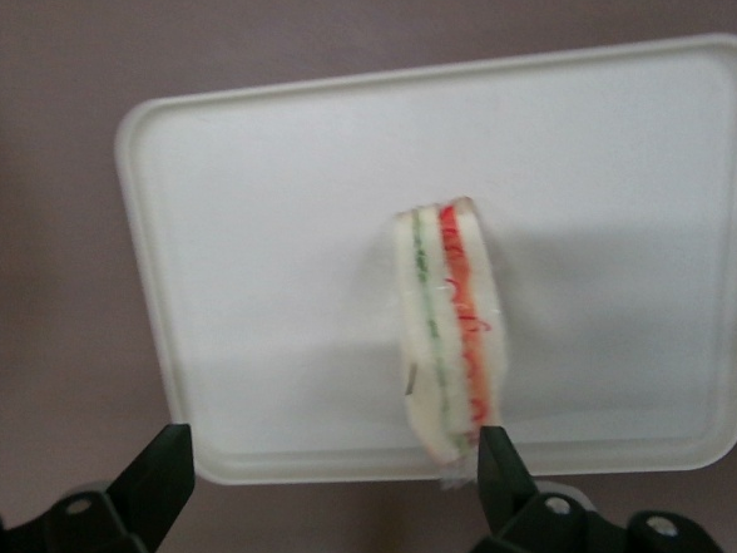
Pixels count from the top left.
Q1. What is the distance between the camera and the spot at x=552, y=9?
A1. 27.0 centimeters from the camera.

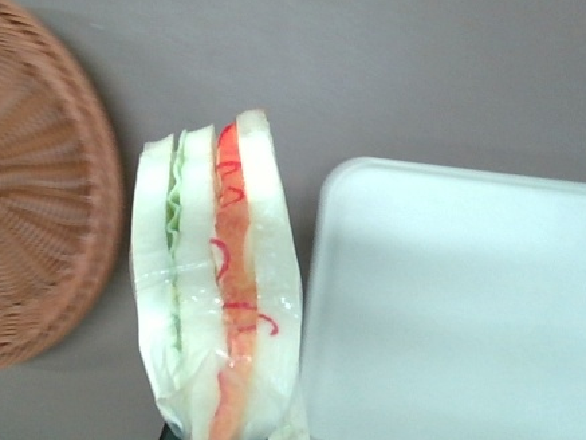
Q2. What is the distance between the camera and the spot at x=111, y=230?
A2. 36.3 centimeters from the camera.

